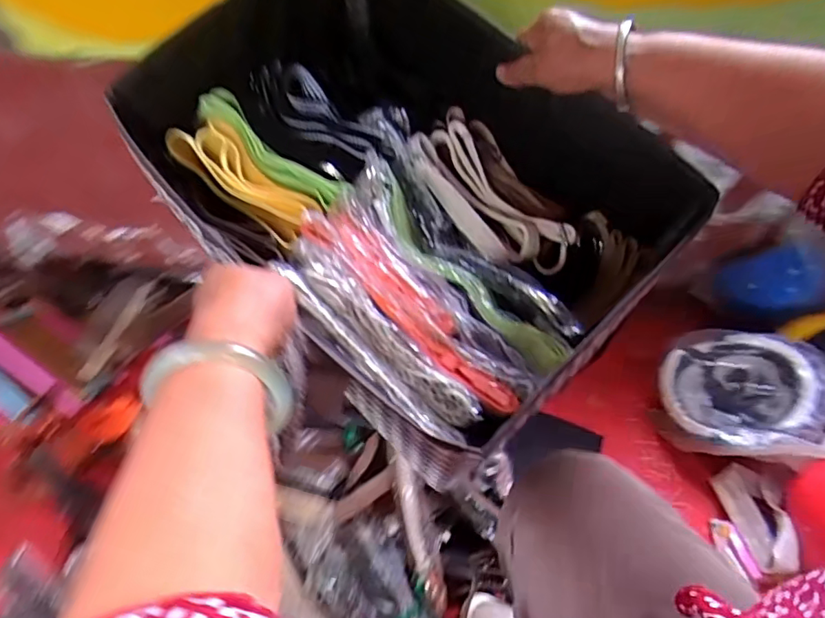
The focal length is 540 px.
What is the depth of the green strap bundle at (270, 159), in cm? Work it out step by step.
Edges: (200, 96), (333, 201)
True size ≈ 15.9 cm
Size in the image = sqrt((333 - 200)^2 + (201 - 96)^2) = 169 px
Distance from the camera = focal length * true size / size in the image = 540 * 15.9 / 169 = 50.8 cm
